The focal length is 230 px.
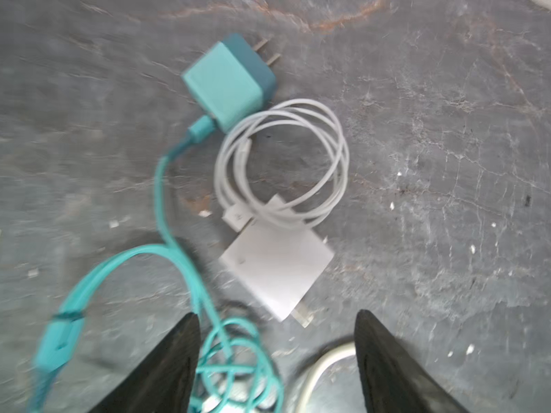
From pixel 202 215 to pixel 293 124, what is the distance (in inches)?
3.45

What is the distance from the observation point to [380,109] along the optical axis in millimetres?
180

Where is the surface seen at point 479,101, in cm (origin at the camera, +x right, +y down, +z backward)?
(17.2, -8.3, -18.9)

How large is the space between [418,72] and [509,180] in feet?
0.369

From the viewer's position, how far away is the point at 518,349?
0.178 meters

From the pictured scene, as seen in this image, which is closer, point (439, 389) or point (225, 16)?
point (439, 389)

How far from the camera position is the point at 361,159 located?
0.575 feet

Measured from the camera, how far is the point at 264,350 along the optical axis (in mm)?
152

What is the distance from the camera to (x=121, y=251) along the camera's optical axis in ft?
0.508

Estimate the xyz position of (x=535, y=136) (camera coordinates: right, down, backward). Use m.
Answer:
(0.222, -0.056, -0.192)

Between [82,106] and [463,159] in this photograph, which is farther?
[463,159]

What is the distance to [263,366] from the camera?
15.1 centimetres

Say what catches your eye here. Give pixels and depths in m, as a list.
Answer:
- white blocky adapter (277, 268): 0.137 m

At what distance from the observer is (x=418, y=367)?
0.235 ft

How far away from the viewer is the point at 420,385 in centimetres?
6.4

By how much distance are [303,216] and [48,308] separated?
168 millimetres

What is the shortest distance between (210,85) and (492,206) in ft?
0.754

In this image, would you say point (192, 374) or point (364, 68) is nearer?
point (192, 374)
